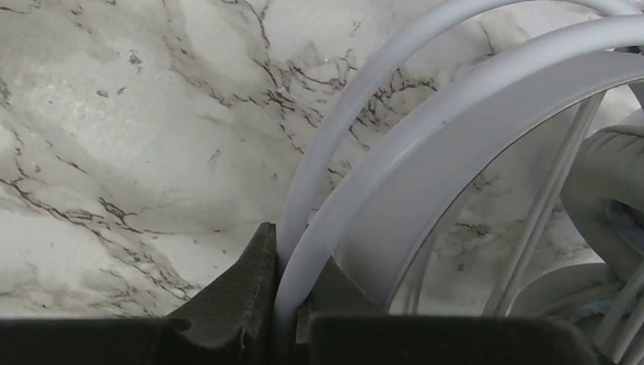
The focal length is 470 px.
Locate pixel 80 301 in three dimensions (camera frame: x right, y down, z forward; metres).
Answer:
(-0.118, 0.058, 0.230)

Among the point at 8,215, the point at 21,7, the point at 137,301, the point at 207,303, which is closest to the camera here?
the point at 207,303

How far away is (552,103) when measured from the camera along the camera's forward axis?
0.357 ft

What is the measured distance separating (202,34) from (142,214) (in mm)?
87

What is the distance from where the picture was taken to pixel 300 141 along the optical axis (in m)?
0.22

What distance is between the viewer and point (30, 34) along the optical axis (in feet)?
0.61

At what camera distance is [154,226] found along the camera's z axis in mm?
224

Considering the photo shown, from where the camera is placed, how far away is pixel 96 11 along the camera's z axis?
18.8cm

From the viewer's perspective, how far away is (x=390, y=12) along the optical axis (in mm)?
211

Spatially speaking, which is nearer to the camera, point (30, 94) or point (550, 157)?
point (30, 94)

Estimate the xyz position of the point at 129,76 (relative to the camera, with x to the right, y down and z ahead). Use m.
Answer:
(-0.082, -0.045, 0.199)

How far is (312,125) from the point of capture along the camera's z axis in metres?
0.22

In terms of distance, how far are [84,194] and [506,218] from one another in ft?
0.70

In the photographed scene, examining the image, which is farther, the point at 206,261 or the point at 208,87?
the point at 206,261

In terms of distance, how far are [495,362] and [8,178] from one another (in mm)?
228

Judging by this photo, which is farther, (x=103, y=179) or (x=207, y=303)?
(x=103, y=179)

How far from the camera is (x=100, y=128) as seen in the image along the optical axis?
204 mm

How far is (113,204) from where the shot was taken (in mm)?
217

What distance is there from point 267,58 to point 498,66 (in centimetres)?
13.7

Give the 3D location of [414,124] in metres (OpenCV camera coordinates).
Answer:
(0.017, -0.011, 0.087)

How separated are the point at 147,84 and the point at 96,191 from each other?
0.06 metres

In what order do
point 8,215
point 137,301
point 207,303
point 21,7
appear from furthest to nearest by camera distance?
point 137,301 → point 8,215 → point 21,7 → point 207,303
